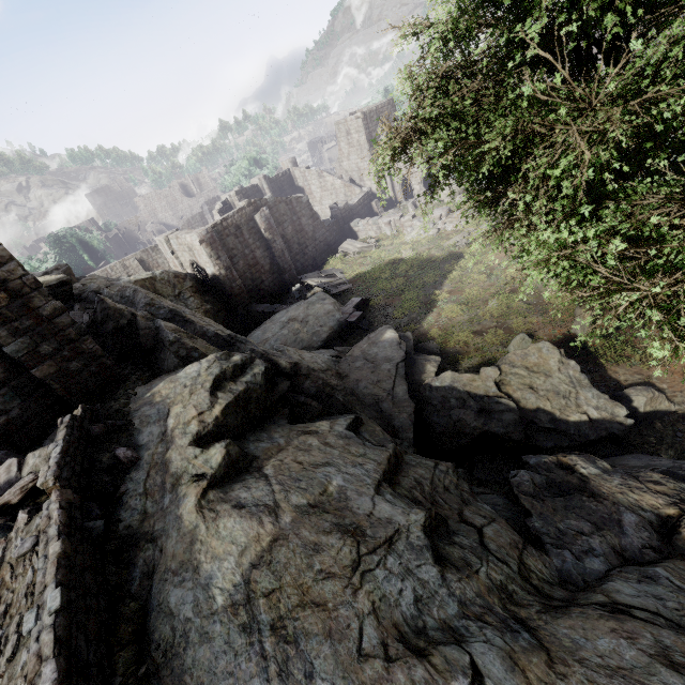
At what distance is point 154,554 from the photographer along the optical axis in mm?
4836

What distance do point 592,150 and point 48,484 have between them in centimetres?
927

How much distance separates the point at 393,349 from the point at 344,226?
22781 mm

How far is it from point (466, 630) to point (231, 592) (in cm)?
253

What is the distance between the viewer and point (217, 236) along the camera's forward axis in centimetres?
2356

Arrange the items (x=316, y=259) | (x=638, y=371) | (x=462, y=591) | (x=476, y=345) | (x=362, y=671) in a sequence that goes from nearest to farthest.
(x=362, y=671) → (x=462, y=591) → (x=638, y=371) → (x=476, y=345) → (x=316, y=259)

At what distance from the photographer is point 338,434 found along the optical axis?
6.66m

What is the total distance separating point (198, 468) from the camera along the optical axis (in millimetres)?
5730

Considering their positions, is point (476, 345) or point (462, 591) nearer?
point (462, 591)

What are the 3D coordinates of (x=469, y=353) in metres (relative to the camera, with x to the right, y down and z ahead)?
(5.28, 0.47, 14.27)

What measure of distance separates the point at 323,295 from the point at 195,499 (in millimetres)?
16572

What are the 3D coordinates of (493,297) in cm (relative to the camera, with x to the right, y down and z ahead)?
(747, -224, 1689)

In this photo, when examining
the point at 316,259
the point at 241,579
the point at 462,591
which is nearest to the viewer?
the point at 462,591

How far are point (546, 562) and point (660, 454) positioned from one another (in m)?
6.93

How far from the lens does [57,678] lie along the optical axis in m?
3.02

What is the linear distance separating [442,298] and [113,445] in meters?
15.8

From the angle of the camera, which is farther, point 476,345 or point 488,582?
point 476,345

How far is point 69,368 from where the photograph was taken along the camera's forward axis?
7988 millimetres

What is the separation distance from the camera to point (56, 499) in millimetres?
4910

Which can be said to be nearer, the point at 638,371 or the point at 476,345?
the point at 638,371

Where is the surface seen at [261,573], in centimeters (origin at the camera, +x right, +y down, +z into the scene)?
(-93, 266, 395)

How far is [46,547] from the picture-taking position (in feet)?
14.1

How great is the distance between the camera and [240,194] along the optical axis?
1325 inches
